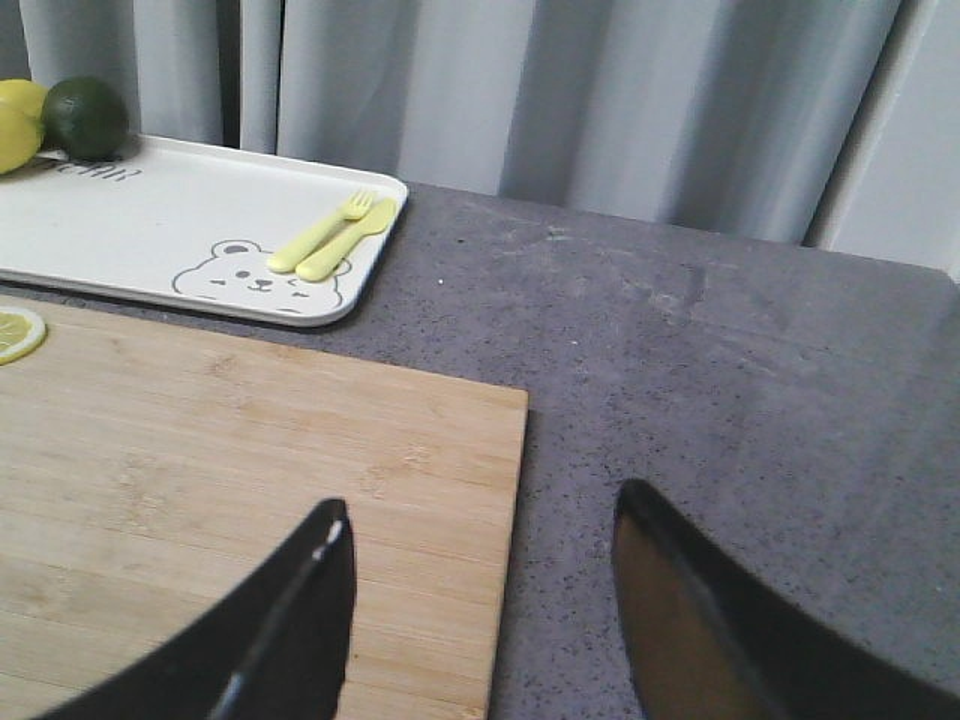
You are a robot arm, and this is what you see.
If the gripper visits the lemon at x=27, y=330 and then comes home, is the homeward part of the trip rightward as seen from the wrist camera? Format: JSON
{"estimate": "yes"}
If the lemon at x=27, y=330 were moved across to the opposite side of the gripper, which way would it go in the image, right or left? Format: JSON
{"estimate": "right"}
Would panning the wrist camera slightly right bring the wooden cutting board at x=168, y=450 nearer the image centre? Format: JSON
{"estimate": "no"}
